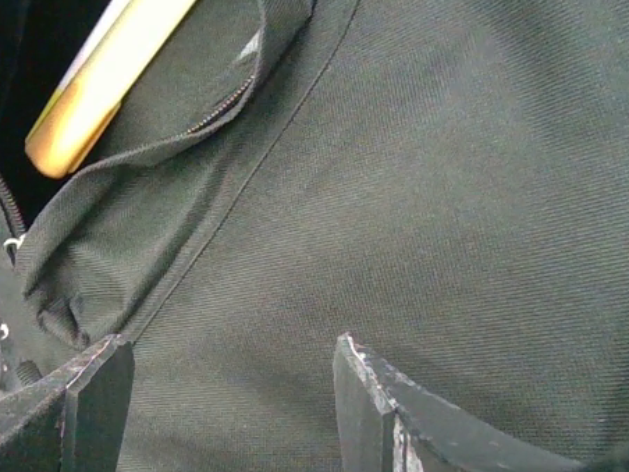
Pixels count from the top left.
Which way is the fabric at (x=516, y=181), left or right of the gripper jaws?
Right.
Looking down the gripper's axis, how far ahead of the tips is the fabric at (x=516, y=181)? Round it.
2 in.
